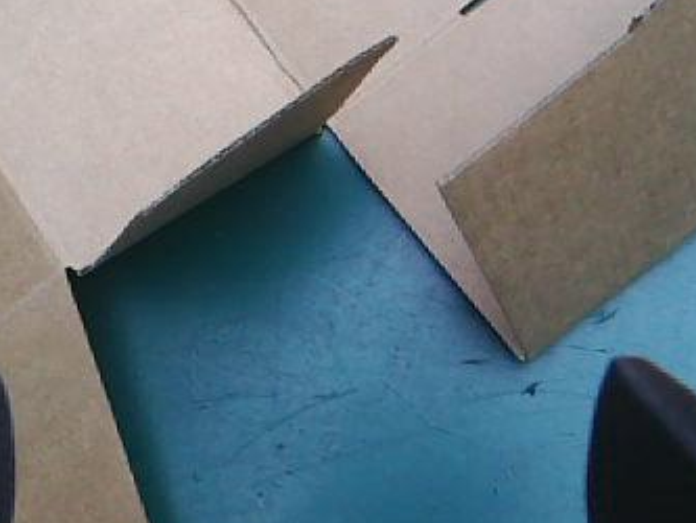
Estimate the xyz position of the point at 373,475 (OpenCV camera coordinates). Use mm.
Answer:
(7, 66, 331)

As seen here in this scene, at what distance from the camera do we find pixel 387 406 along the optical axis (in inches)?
13.17

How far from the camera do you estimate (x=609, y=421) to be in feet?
0.386

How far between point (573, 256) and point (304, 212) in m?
0.093

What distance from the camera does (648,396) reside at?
0.110 m

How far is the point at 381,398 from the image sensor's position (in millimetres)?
335

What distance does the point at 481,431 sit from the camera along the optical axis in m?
0.332

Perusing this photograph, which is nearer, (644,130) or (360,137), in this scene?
(644,130)

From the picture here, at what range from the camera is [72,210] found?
33.7cm

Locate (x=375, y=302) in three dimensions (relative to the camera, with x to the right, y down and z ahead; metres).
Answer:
(0.009, 0.013, 0.340)

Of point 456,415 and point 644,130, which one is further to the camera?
point 456,415

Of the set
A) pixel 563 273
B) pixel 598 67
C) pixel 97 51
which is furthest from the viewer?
pixel 97 51

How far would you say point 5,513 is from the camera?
0.395 ft

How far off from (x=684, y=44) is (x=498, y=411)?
12.9cm

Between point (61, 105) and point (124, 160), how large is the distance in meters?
0.030

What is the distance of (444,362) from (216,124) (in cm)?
11.0

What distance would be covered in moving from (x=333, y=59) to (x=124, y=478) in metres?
0.154

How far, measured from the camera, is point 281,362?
13.31 inches

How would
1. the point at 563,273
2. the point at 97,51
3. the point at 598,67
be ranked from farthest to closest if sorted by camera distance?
the point at 97,51
the point at 563,273
the point at 598,67

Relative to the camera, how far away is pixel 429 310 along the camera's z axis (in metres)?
0.339

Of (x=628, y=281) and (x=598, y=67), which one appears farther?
(x=628, y=281)

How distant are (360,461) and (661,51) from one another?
0.155m

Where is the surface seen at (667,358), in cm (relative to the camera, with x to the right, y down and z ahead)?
(9.8, 2.9, 33.3)
